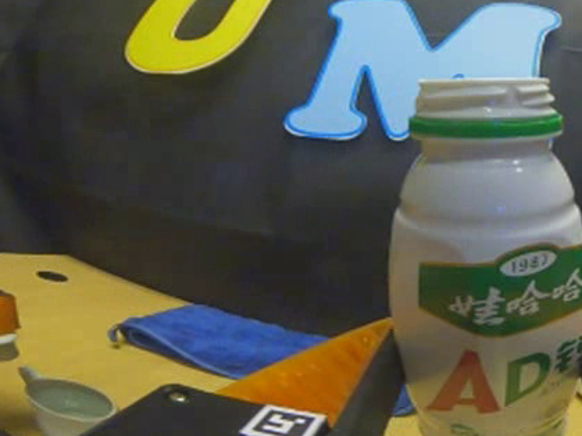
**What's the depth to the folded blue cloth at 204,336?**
Around 406 mm

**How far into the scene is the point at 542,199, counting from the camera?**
Around 87 mm

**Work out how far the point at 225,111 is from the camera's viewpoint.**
Around 596 mm

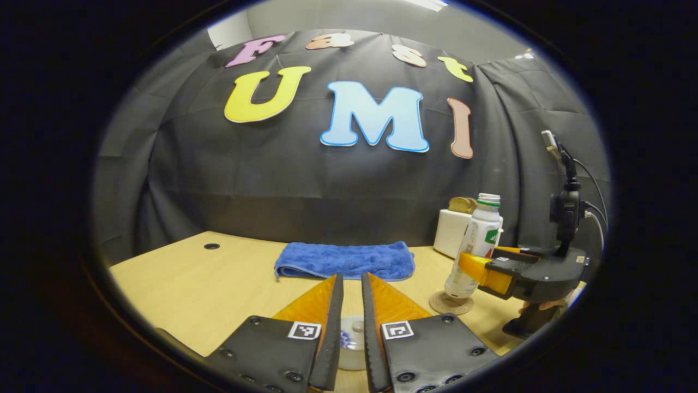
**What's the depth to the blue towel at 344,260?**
Around 450 mm

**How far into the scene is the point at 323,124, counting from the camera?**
Around 584 mm

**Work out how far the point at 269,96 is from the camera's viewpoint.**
Around 526 mm

